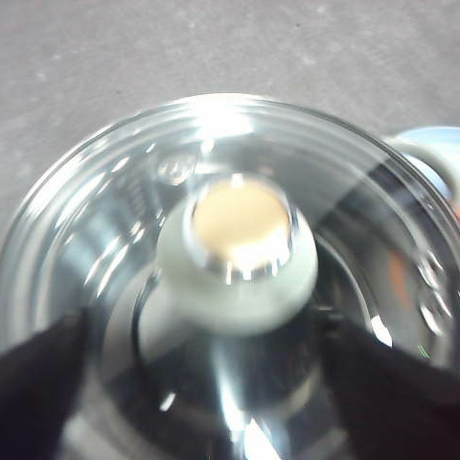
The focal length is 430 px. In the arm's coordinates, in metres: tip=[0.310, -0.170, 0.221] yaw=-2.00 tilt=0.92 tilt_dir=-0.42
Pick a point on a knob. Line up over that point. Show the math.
Knob: at (236, 257)
Going straight down, the gripper lands at: (206, 377)
Error right in the image: about 0.011 m
Error up in the image: about 0.026 m
Image right, in the arm's axes = (cos(yaw), sin(yaw)) = (cos(-2.00), sin(-2.00)) = (-0.416, -0.909)
Image up, in the arm's axes = (-sin(yaw), cos(yaw)) = (0.909, -0.416)
Move = error right * image right + error up * image up = 0.011 * (-0.416, -0.909) + 0.026 * (0.909, -0.416) = (0.019, -0.021) m
New position = tip + move = (0.310, -0.170) + (0.019, -0.021) = (0.329, -0.191) m
Distance to move = sqrt(0.019^2 + (-0.021)^2) = 0.028 m
Lined up already (within 0.02 m)? 0.028 >= 0.02, so no
